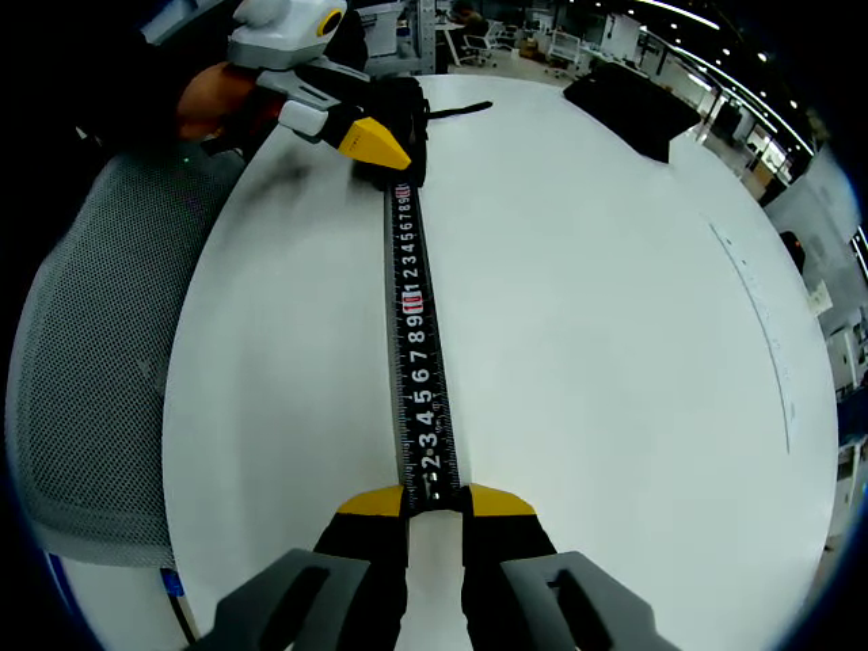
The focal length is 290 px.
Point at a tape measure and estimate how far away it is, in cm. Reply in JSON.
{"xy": [421, 396], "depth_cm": 11.9}
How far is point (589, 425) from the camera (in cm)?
13.6
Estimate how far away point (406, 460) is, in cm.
10.8
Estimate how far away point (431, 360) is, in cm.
12.6
